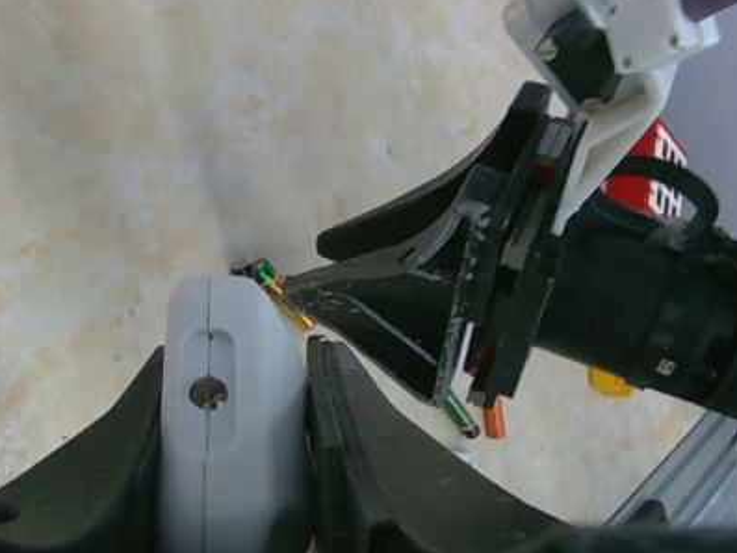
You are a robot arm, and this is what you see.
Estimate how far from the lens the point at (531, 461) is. about 54.9 centimeters
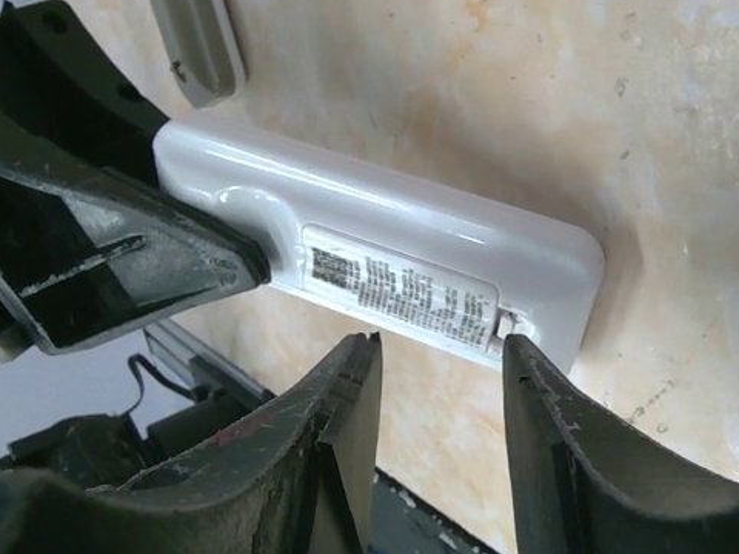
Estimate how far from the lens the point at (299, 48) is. about 26.2 centimeters
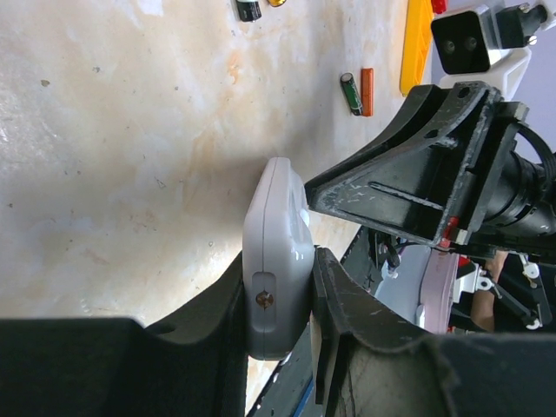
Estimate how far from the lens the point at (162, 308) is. about 16.9 centimeters
